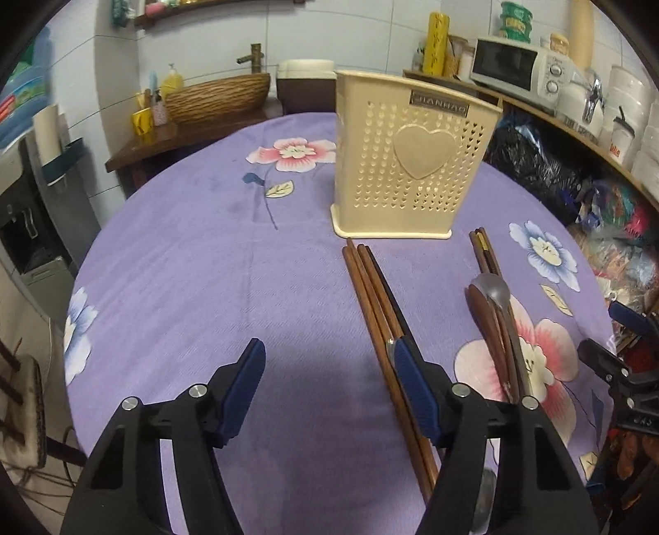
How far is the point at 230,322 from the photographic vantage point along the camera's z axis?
175mm

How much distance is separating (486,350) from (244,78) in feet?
2.76

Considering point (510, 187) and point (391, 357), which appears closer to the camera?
point (391, 357)

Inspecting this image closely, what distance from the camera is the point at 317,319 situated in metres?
0.18

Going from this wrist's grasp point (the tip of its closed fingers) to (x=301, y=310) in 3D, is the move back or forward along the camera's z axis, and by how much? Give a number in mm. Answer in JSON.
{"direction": "forward", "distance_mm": 57}

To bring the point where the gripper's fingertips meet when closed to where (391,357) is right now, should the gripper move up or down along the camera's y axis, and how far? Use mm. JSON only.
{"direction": "down", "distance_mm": 19}

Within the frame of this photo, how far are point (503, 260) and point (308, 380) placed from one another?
0.812 ft

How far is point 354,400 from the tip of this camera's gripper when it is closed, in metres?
0.05

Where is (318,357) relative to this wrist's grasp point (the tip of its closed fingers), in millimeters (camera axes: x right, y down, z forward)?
(-8, 20, 32)

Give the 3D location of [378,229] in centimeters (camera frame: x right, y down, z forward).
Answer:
(4.8, -4.6, 24.5)

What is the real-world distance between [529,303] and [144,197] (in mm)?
520

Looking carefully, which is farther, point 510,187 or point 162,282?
point 510,187

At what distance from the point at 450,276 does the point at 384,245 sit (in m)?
0.07

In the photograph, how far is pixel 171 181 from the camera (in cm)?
32.6

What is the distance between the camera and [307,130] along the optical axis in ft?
1.55

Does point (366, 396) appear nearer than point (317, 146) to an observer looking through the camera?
Yes

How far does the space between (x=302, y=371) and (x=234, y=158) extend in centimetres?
36.9

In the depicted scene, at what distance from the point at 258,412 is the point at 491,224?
13.47 inches

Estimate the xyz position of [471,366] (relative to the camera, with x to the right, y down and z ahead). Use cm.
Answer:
(10.6, 6.7, 16.0)

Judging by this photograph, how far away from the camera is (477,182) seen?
37.0cm

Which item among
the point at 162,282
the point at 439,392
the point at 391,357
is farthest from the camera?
the point at 162,282

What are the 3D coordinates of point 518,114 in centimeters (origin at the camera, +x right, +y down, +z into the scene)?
(64.8, -55.9, 54.9)

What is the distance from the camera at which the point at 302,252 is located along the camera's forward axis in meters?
0.23

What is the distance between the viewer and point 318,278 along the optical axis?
8.25 inches

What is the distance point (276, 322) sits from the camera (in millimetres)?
179

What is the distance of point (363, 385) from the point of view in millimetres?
151

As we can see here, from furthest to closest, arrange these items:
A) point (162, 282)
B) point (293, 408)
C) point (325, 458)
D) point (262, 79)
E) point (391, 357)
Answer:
point (262, 79)
point (162, 282)
point (391, 357)
point (293, 408)
point (325, 458)
